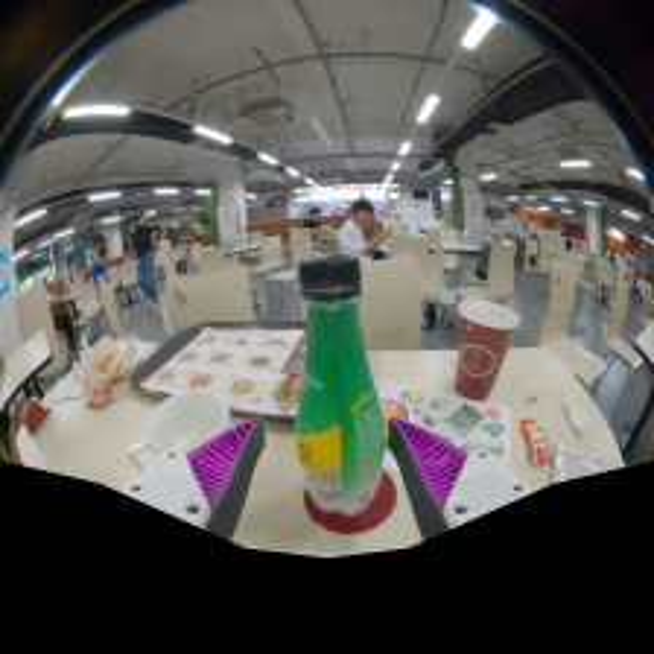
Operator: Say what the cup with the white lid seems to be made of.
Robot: It looks like a paper cup with a plastic lid.
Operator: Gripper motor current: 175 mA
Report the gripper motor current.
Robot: The gripper motor current is 175 mA.
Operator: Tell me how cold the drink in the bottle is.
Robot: I can't tell how cold the drink is from a photo.
Operator: Can you measure point (436, 214) to the green bottle @ (337, 395)? (Unit: metres) Just the number.
Robot: 8.253
Operator: How far does the camera sit from the desk @ (532, 404)? (Unit: metres) Just the number.
Robot: 0.271
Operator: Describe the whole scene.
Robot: A gripper with purple ribbed fingers is reaching over a pale table in a large dining hall. The table holds a drink, a tray and some used food packaging. Behind it are rows of pale chairs and tables, with a few people sitting or standing among them.
